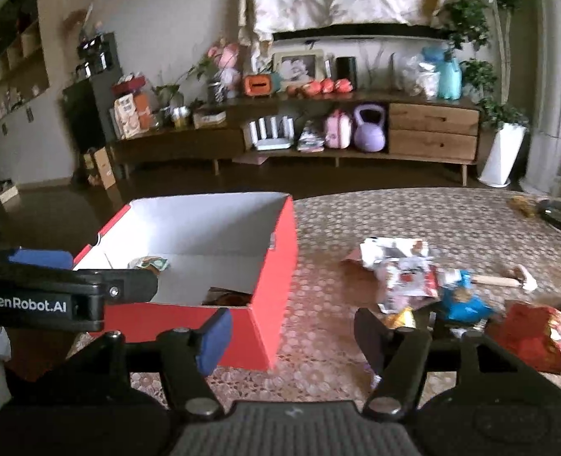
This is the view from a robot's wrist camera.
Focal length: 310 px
Question: I'd like to know which is nearer the camera: the point at (458,71) or the small blue packet at pixel (464,303).
Answer: small blue packet at pixel (464,303)

Question: I'd like to know which is nearer the camera: the patterned beige tablecloth at pixel (442,219) or the red foil packet at pixel (535,332).
Answer: red foil packet

Question: I'd like to know which is nearer the camera: the orange wrapper at pixel (399,317) or the white-and-red crinkled bag at pixel (406,269).
Answer: orange wrapper

Question: I'd like to know which is nearer the camera: the point at (326,392) or the point at (149,151).
Answer: point at (326,392)

Question: I'd like to know which is nearer the camera: the point at (509,16) or the point at (148,378).
Answer: point at (148,378)

Question: I'd like to know which is nearer the camera: the point at (76,141) or the point at (227,235).
Answer: point at (227,235)

